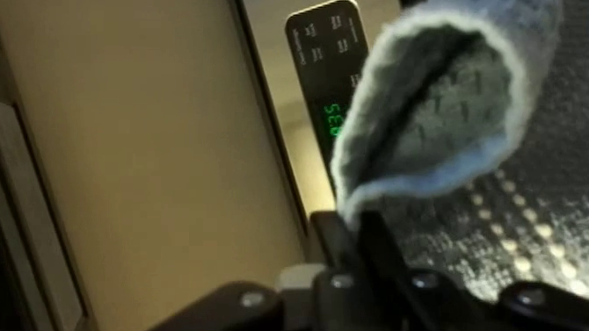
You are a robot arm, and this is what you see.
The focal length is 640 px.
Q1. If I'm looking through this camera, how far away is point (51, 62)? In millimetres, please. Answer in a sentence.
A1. The estimated depth of point (51, 62) from the camera is 699 millimetres.

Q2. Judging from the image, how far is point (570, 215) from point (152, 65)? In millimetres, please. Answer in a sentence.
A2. Measured in 3D, the distance from point (570, 215) to point (152, 65) is 609 millimetres.

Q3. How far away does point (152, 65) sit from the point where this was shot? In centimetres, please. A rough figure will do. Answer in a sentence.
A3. Point (152, 65) appears at a camera distance of 72 centimetres.

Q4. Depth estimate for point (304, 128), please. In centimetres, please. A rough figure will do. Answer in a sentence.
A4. The estimated depth of point (304, 128) from the camera is 68 centimetres.

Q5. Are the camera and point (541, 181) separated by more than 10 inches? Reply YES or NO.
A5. NO.

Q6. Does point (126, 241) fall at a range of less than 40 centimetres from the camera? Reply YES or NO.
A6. NO.

